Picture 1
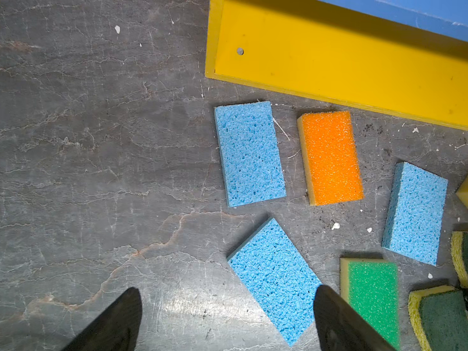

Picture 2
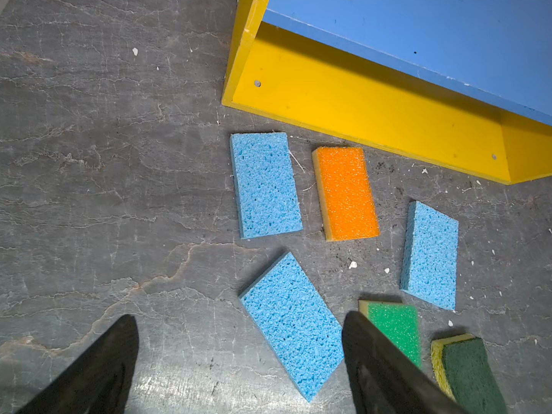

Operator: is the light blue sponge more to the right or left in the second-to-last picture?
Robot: Right.
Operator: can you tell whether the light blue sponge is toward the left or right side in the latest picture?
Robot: Right.
